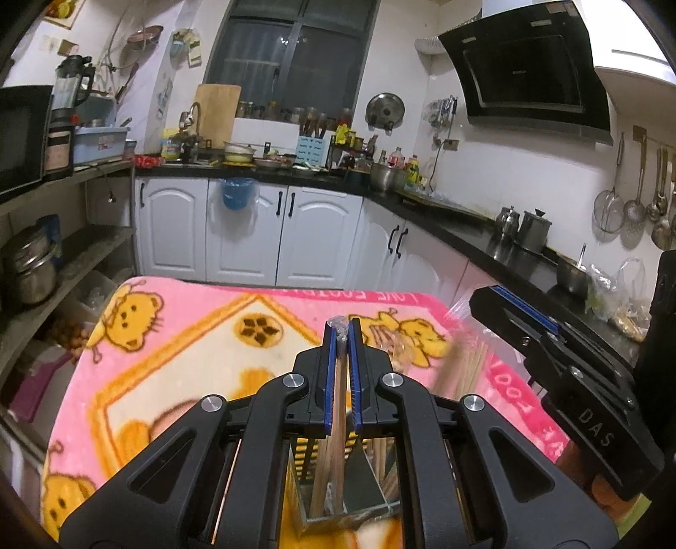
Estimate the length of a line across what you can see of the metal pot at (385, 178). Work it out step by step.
Physical size ≈ 20.7 cm
Edge pixels: (369, 176), (405, 181)
Size in the image = √((405 − 369)² + (181 − 176)²) = 36 px
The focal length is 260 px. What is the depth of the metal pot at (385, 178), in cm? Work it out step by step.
Distance = focal length × physical size / size in the image = 260 × 20.7 / 36 = 149.5 cm
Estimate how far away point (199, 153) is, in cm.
140.4
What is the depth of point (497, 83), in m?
0.849
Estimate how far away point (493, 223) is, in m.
1.123
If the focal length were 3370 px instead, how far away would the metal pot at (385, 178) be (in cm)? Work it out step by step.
Distance = focal length × physical size / size in the image = 3370 × 20.7 / 36 = 1937.8 cm
